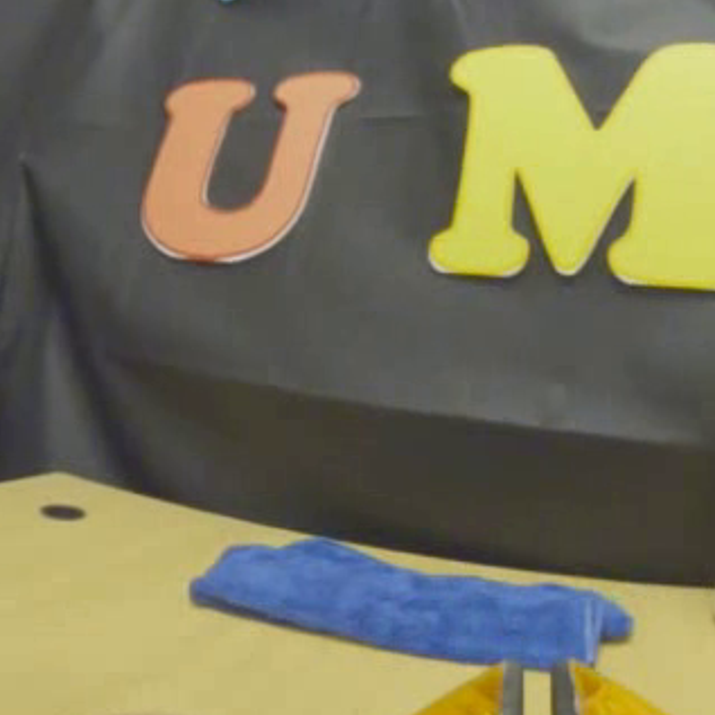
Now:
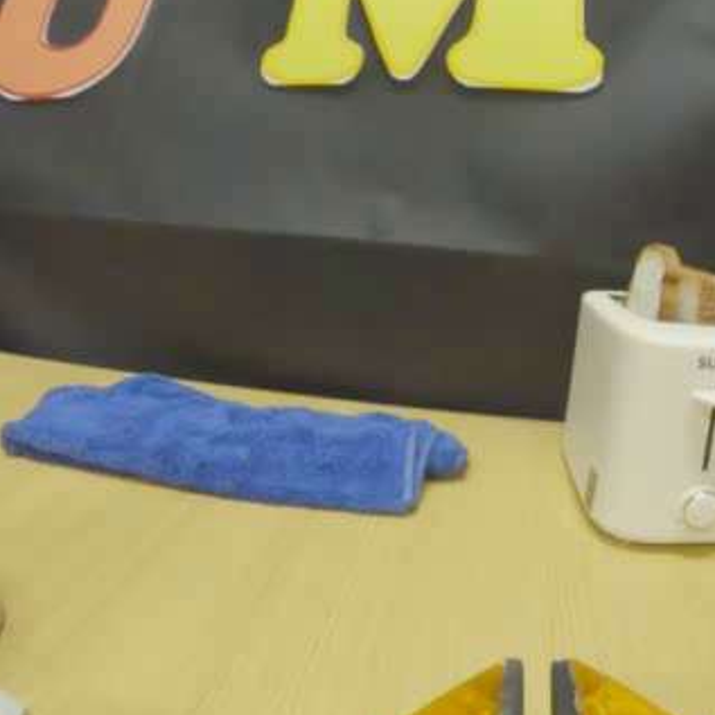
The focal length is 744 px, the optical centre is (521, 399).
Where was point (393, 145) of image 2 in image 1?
[559, 337]
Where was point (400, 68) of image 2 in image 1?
[564, 263]
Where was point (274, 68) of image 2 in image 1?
[442, 256]
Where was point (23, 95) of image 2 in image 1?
[186, 255]
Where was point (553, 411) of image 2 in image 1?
[708, 578]
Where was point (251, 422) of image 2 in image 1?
[435, 590]
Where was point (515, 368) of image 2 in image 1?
[671, 539]
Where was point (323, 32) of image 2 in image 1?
[489, 223]
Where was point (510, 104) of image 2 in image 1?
[668, 301]
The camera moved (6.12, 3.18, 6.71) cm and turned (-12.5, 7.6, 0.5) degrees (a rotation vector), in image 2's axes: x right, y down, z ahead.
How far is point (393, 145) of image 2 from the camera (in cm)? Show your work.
In image 1: (559, 337)
Lens distortion: too large to triangulate
Depth ≈ 66.0 cm
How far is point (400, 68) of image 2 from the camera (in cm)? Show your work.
In image 1: (564, 263)
Lens distortion: too large to triangulate
Depth ≈ 64.1 cm
